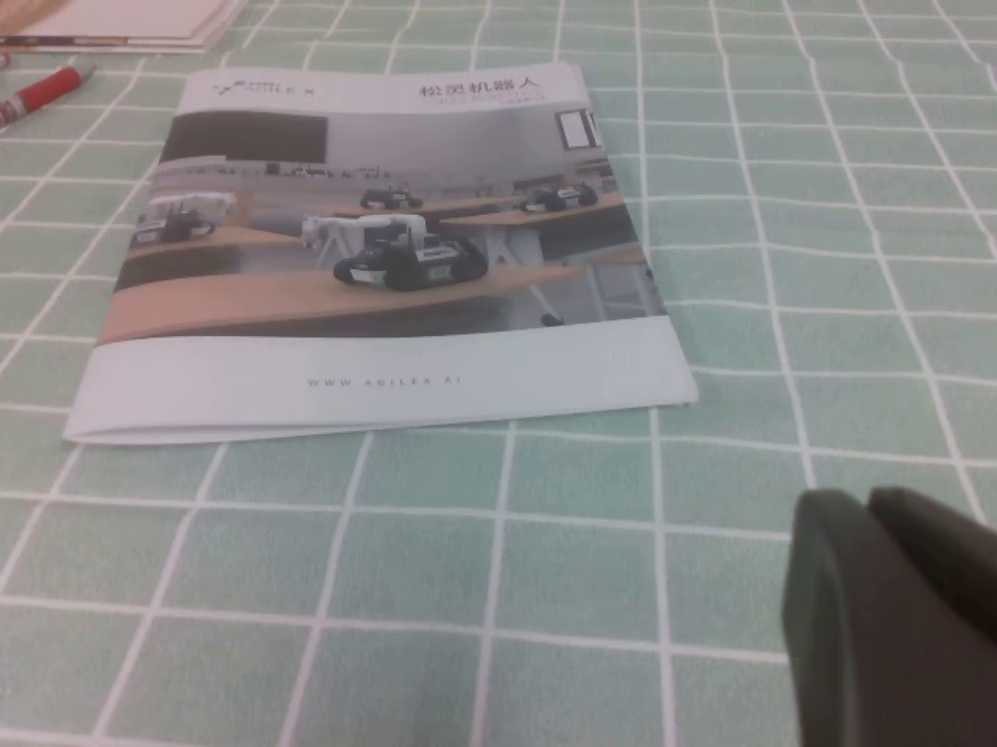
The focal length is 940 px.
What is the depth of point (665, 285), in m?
0.379
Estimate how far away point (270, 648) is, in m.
0.256
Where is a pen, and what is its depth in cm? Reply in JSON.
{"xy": [28, 100], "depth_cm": 51.0}
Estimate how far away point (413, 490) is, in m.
0.298
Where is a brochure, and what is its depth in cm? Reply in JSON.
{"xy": [365, 252], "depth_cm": 39.4}
